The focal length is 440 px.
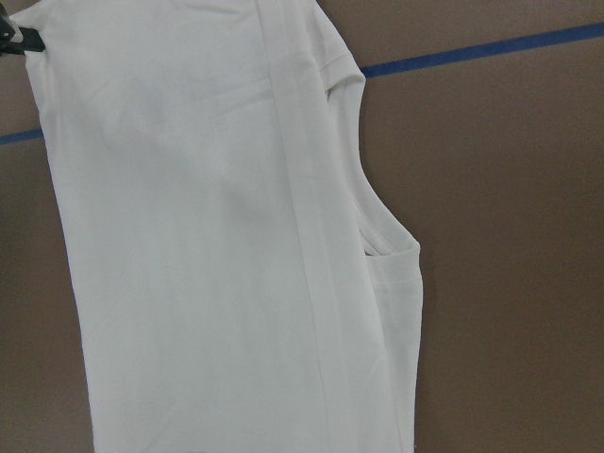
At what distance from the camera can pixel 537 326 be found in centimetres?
30.4

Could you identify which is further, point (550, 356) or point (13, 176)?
point (13, 176)

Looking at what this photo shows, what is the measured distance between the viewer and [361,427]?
0.33 meters

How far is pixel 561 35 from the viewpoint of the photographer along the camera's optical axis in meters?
0.31

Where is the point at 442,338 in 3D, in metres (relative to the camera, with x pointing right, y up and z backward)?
(0.103, -0.084, -0.324)

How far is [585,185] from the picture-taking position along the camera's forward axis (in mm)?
301

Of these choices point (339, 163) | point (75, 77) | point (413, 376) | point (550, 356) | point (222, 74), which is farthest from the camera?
point (75, 77)

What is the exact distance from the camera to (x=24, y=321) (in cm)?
46.7

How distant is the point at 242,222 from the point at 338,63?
0.16 m

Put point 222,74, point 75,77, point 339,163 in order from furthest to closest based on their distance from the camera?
point 75,77
point 222,74
point 339,163

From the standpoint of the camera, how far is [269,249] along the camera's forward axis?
37.3 centimetres

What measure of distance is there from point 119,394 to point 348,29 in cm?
39.2

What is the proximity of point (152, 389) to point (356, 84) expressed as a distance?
32.8 cm

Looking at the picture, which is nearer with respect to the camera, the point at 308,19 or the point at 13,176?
the point at 308,19

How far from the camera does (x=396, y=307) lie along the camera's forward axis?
337 millimetres

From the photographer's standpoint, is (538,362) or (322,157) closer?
(538,362)

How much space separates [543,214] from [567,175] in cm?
3.2

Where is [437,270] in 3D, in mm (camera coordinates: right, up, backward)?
(101, -34, -329)

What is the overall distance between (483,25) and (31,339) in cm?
52.2

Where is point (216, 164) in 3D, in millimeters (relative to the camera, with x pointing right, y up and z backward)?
(-78, 54, -392)

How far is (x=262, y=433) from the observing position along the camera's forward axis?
363 mm

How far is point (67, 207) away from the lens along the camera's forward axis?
0.45 metres

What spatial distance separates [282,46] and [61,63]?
25.8 centimetres
